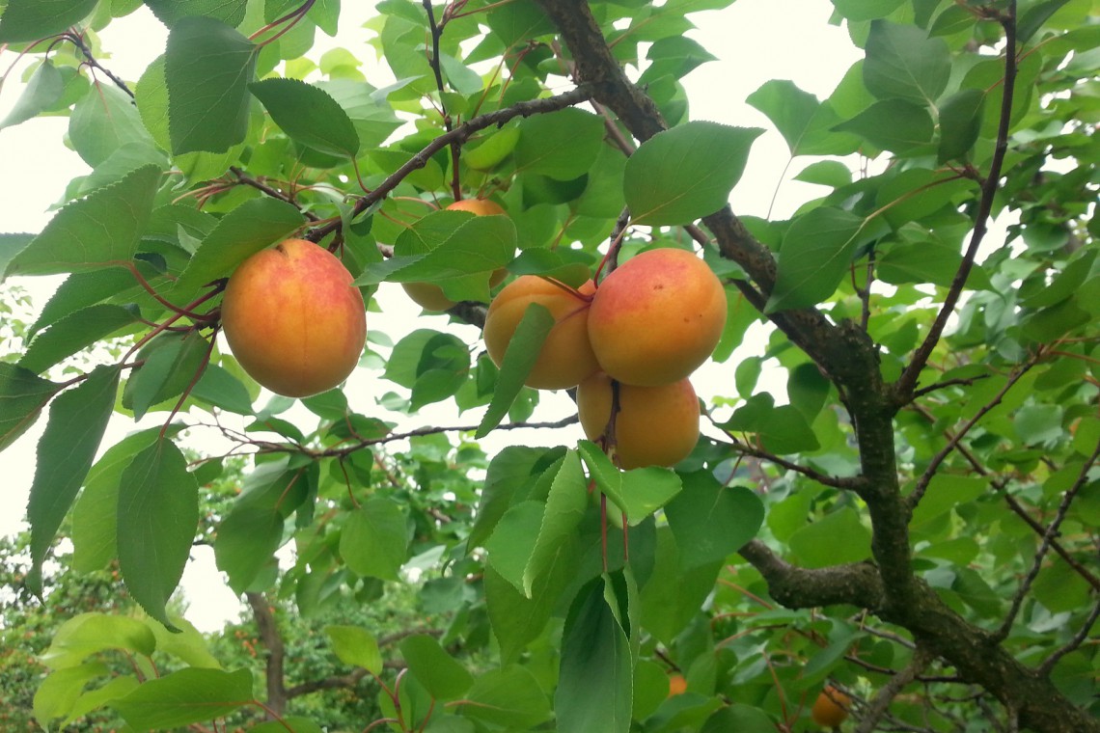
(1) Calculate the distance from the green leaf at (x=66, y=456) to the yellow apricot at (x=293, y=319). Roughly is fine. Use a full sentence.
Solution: In the real scene, the green leaf at (x=66, y=456) and the yellow apricot at (x=293, y=319) are separated by 9 cm, point to point.
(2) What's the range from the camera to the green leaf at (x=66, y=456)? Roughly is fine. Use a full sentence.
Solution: From the lens, the green leaf at (x=66, y=456) is about 33 cm away.
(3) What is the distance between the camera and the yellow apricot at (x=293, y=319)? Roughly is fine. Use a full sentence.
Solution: In camera coordinates, the yellow apricot at (x=293, y=319) has a depth of 33 cm.
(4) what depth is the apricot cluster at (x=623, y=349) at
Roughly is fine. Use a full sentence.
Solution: Looking through the camera, the apricot cluster at (x=623, y=349) is about 35 cm away.
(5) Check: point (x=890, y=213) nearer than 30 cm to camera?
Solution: no
